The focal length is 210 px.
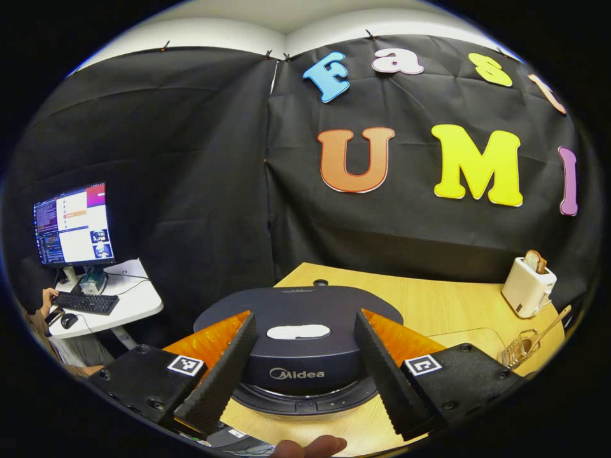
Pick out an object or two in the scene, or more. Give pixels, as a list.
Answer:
- monitor (73,224)
- toaster (528,286)
- dark rice cooker lid (299,305)
- holder (519,349)

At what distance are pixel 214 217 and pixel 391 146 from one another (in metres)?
0.795

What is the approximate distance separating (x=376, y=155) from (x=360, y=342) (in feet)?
2.262

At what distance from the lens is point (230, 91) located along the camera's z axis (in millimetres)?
687

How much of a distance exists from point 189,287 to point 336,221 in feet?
2.557

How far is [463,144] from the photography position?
0.430 metres

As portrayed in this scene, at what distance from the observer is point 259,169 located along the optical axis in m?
0.908

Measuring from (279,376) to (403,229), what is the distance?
0.639 metres

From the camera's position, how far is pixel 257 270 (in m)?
1.007

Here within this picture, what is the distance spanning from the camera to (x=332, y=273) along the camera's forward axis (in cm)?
75.6

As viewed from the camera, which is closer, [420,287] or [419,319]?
[419,319]

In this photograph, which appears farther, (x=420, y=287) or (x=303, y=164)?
(x=303, y=164)

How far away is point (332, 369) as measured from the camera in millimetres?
109

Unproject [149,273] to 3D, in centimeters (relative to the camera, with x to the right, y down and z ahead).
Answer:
(-73.2, 23.0, 71.7)

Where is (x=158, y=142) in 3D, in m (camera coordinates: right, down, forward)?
(-0.597, -0.402, 0.586)

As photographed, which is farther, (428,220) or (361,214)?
(361,214)

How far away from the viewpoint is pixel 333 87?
65.9 cm

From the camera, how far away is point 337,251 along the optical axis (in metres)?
0.788
